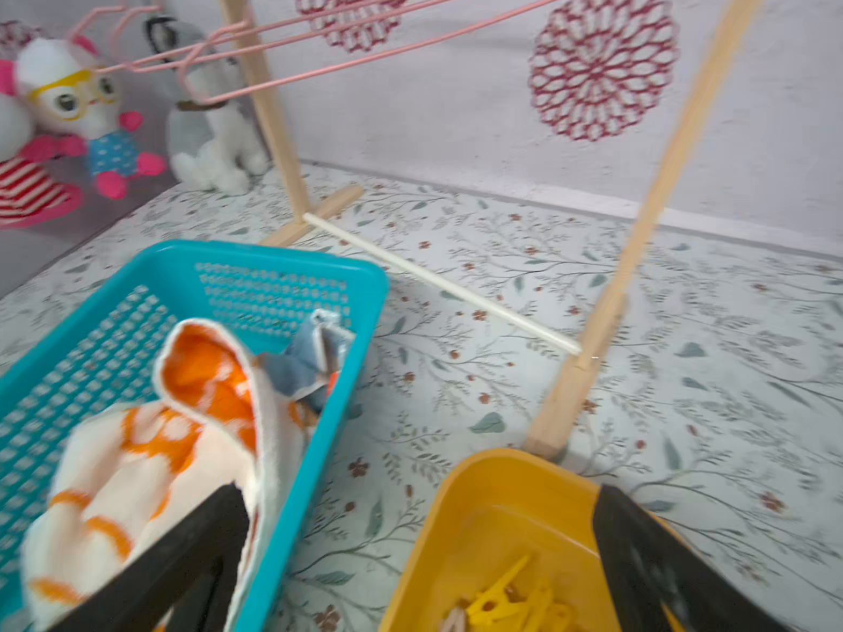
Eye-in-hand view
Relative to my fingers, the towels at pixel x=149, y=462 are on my left.
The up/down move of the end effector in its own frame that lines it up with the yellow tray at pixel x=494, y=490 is 15.3 cm down.
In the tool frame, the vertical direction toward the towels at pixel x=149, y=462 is down.
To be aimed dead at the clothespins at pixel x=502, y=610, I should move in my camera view down.
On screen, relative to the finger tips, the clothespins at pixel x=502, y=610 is lower.
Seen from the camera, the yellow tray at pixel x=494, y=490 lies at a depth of 27.4 cm.
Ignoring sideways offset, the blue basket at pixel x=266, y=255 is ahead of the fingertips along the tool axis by 26.9 cm.
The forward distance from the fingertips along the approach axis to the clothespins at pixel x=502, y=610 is 6.5 cm.
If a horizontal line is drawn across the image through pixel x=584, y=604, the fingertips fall above it.
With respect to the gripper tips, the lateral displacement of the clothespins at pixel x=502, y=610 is 5.3 cm to the right.
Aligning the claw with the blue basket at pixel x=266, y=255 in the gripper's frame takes 15.2 cm to the left and 2.9 cm down.
